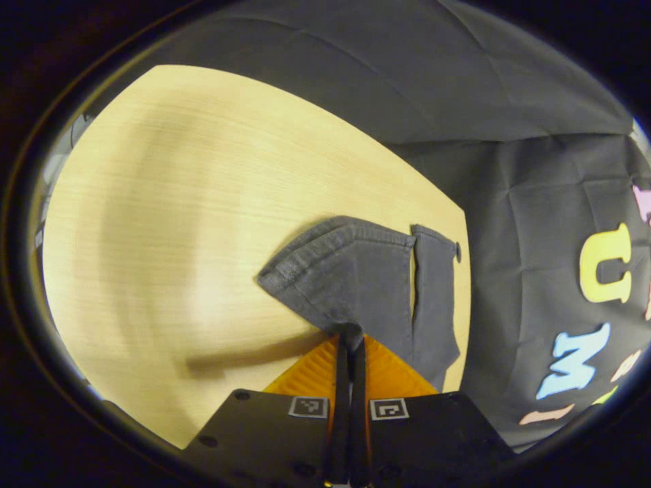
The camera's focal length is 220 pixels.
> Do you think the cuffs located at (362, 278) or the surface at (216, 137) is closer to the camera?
The surface at (216, 137) is in front.
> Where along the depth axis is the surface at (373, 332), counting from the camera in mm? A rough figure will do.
Estimated at 189 millimeters.
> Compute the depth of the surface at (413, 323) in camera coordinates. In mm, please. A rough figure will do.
The surface at (413, 323) sits about 243 millimeters away.
